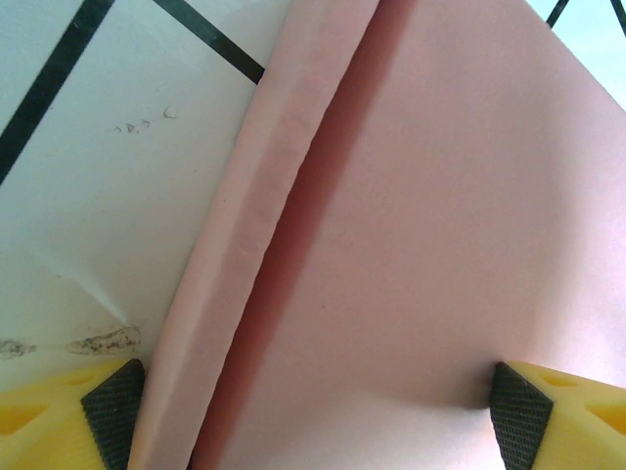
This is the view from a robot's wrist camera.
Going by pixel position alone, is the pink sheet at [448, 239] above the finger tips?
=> yes
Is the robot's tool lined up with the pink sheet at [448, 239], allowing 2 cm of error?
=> no
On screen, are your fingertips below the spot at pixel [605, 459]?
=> no
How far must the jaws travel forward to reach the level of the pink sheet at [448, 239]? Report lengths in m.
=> 0.019 m
